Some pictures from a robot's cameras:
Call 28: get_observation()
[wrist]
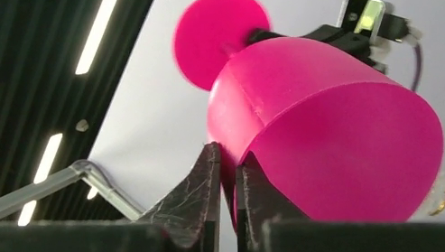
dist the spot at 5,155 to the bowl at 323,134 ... 2805 millimetres.
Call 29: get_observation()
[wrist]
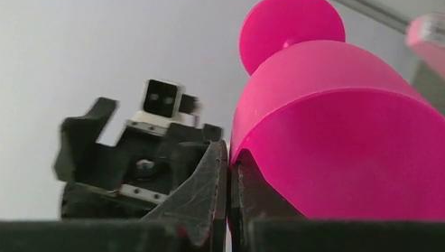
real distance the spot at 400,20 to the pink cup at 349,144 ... 755 millimetres.
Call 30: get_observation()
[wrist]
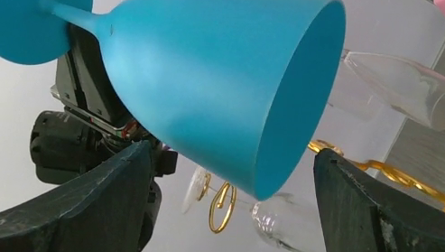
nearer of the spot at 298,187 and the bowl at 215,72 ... The bowl at 215,72.
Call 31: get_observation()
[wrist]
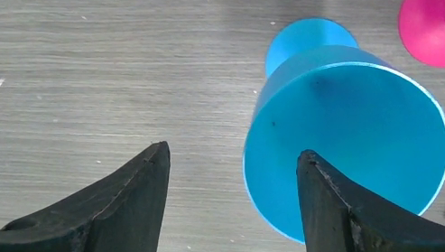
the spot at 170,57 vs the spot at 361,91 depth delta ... 95 millimetres.
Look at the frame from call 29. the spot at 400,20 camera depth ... 813 millimetres.
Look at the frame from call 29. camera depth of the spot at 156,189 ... 391 millimetres.
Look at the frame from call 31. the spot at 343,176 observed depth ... 107 millimetres.
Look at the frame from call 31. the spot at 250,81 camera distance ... 320 millimetres.
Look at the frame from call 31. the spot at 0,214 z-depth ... 416 millimetres.
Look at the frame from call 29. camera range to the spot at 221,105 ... 810 millimetres.
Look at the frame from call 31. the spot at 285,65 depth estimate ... 191 millimetres.
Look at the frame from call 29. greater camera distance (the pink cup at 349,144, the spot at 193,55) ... The spot at 193,55.
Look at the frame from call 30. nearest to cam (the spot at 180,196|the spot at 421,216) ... The spot at 421,216.
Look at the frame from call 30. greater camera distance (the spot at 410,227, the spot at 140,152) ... The spot at 140,152.
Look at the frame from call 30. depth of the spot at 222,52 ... 130 millimetres.
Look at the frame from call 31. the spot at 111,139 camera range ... 361 millimetres.
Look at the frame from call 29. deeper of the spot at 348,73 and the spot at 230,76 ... The spot at 230,76.
